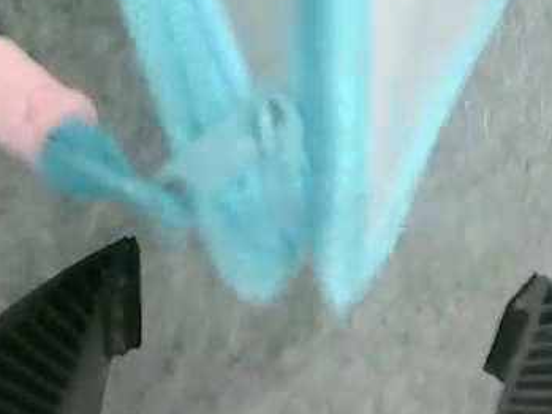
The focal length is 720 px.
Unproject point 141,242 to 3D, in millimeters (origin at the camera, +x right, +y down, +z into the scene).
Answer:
(-39, 11, 207)

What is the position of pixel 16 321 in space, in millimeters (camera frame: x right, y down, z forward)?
(-38, 17, 104)

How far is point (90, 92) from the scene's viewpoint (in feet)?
0.605

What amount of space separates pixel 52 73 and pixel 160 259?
0.066 meters

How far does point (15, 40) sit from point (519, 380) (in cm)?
13.0

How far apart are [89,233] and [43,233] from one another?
14 millimetres

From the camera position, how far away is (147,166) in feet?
0.666

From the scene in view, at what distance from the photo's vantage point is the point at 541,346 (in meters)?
0.112

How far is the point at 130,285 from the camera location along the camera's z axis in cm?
12.2

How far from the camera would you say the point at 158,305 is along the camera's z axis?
8.51 inches

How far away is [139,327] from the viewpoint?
126 mm

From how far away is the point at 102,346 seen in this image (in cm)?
11.3

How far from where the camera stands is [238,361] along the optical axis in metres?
0.245

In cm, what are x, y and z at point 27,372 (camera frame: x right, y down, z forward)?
(-3.3, 2.2, 9.6)

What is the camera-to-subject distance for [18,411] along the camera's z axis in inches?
3.53
